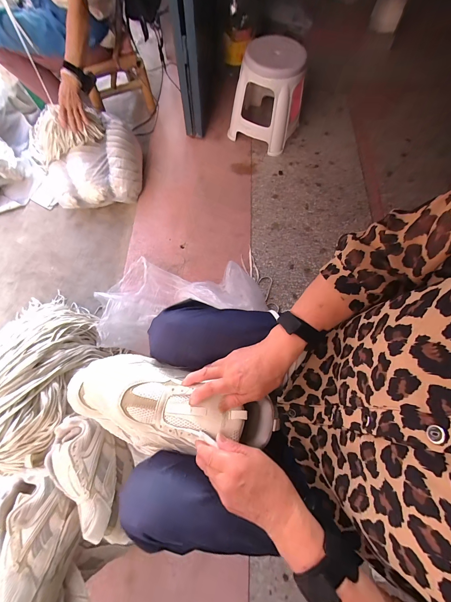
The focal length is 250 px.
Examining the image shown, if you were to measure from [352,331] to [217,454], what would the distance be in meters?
0.220

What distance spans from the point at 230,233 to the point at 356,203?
2.038 ft

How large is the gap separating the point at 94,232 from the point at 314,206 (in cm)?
99.1

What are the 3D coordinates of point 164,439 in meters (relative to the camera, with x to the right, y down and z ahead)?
(-0.089, 0.201, 0.363)

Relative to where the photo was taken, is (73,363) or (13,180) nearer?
(73,363)

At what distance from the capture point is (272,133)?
1.248 metres

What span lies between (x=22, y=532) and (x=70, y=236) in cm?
98.6

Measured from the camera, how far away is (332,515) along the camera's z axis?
1.019ft

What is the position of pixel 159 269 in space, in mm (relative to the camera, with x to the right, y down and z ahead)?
(-252, -120, 959)

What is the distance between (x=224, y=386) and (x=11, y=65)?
1.540 meters

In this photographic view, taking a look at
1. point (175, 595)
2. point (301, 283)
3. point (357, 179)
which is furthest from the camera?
point (357, 179)

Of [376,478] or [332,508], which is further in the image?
[332,508]

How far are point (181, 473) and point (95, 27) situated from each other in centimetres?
152.3

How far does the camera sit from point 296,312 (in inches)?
13.06

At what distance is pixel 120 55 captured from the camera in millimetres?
1174

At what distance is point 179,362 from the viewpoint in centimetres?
39.7

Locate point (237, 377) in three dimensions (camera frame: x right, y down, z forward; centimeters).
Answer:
(1.5, 10.1, 33.1)

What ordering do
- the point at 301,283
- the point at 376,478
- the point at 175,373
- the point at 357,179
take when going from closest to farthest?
1. the point at 376,478
2. the point at 175,373
3. the point at 301,283
4. the point at 357,179

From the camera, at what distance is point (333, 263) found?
32.5 centimetres

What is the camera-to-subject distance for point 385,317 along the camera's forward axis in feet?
0.822

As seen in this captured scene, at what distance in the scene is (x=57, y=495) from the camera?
50.1 cm

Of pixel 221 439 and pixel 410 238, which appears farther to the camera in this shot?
pixel 221 439

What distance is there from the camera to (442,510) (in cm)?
16.2
